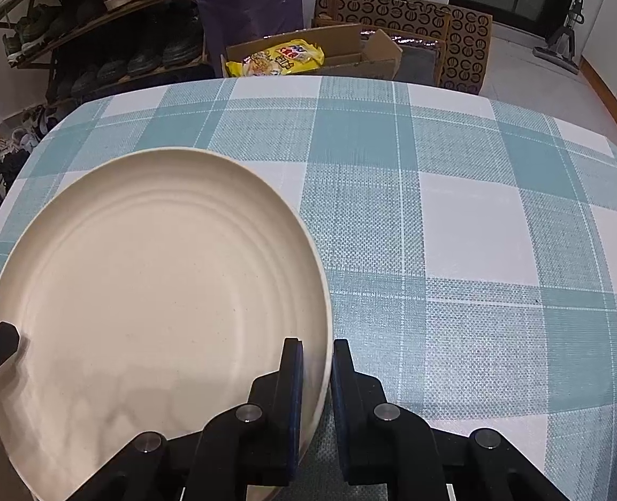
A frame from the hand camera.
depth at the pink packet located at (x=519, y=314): no pink packet in this image
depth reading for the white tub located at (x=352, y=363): no white tub visible
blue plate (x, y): no blue plate in view
